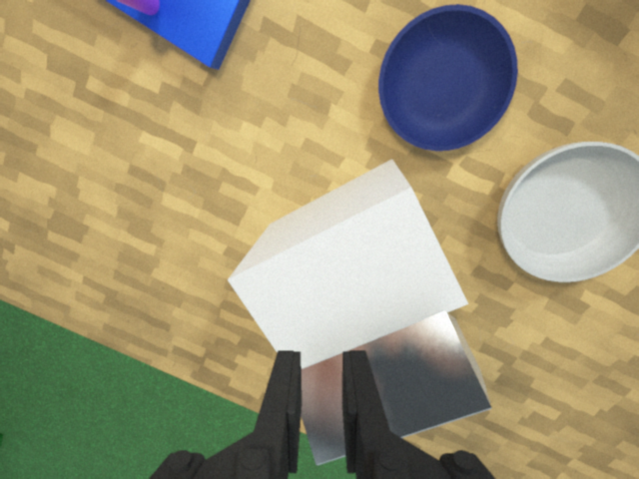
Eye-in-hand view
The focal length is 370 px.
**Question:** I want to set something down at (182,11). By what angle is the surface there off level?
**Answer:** 0°

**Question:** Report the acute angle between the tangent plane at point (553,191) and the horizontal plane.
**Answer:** 0°

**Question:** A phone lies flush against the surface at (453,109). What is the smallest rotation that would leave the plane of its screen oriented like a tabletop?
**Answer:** 0°

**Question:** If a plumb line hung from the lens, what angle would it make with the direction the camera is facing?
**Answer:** 20°

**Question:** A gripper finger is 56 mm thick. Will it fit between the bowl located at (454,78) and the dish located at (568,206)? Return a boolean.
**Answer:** false

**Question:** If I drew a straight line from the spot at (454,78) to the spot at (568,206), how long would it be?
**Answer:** 118 mm

